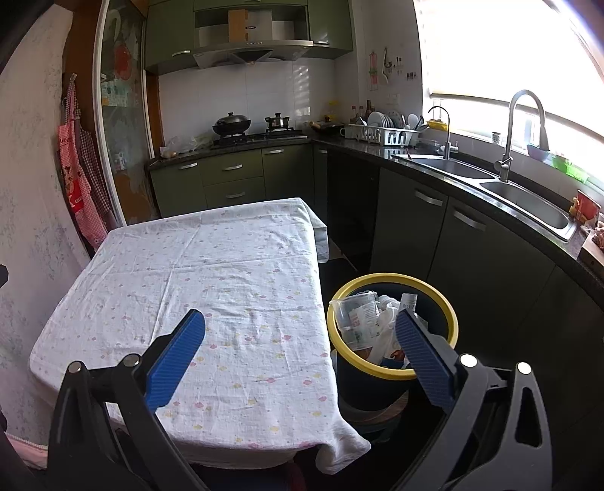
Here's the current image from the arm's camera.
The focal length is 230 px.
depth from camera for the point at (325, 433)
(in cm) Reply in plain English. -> I'd say 17.5 cm.
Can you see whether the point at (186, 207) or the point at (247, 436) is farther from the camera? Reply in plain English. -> The point at (186, 207) sits farther back.
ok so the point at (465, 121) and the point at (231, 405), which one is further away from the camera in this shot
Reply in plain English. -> Probably the point at (465, 121).
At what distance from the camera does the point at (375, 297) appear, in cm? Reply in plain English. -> Roughly 39.2 cm from the viewpoint.
